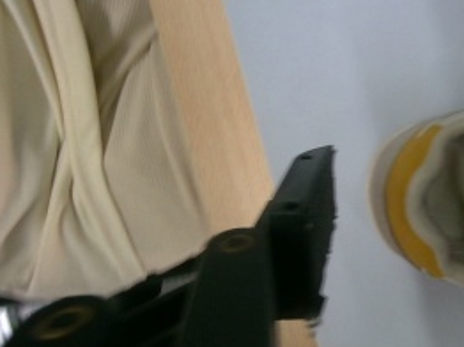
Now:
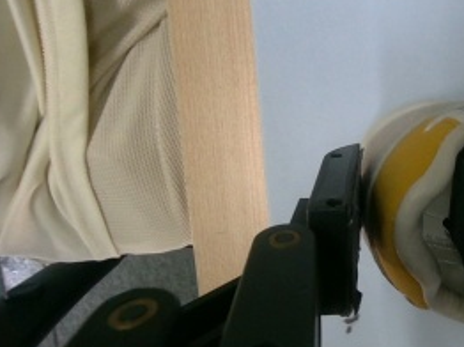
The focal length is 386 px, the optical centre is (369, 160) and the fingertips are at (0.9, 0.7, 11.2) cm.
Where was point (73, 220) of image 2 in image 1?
[98, 235]
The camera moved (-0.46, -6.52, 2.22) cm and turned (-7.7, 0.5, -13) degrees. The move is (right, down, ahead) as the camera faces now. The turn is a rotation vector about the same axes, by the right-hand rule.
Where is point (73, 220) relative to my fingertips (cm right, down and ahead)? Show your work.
In image 1: (98, 235)
Lens distortion: small
Corrected for the turn = (98, 235) rotated by (7.7, -0.5, 13) degrees = (91, 120)
Disparity in y = 120 - 220 = -100 px
Pixels from centre = 120 - 160 = -40 px
Depth = (focal length * move down - pixels from centre * move ahead) / disparity = (386 * (-6.52) - (-40) * 2.22) / (-100) = (-2516.72 - (-88.8)) / (-100) = -2427.92 / (-100) = 24.3 cm
Right of the camera ≈ -18.8 cm
Down from the camera ≈ 3.8 cm
Offset = (right, down, depth) - fingertips = (-18.8, 3.8, 24.3) - (0.9, 0.7, 11.2) = (-19.7, 3.1, 13.1) cm
Between the fingers? no
